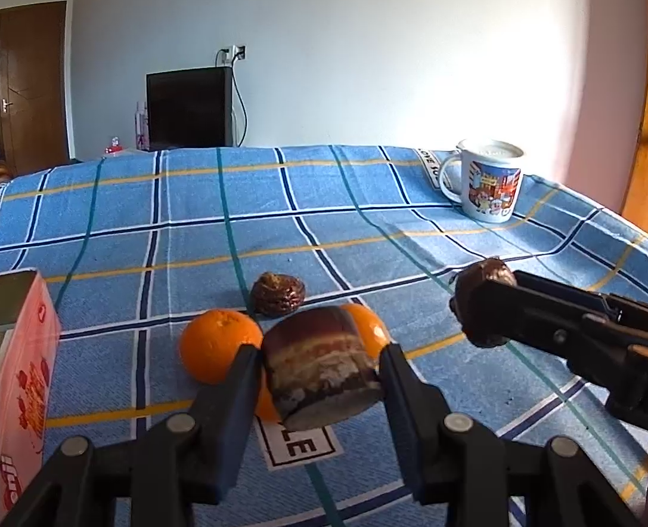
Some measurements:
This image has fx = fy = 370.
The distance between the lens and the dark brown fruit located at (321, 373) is 9.8cm.
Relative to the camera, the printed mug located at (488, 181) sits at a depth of 42.0cm.
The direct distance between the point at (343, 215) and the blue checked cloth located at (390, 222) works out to 5.5cm.
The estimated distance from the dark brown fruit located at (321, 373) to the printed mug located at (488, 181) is 40.6cm.
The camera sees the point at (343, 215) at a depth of 41.6cm.
